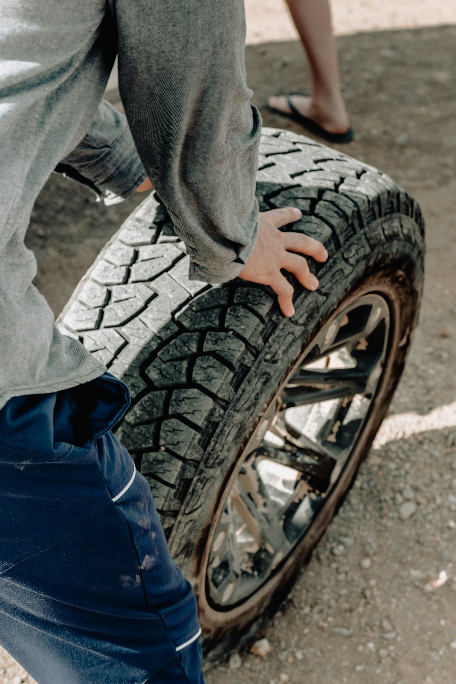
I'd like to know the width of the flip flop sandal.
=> About 0.1 m.
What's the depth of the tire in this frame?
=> About 1.2 m.
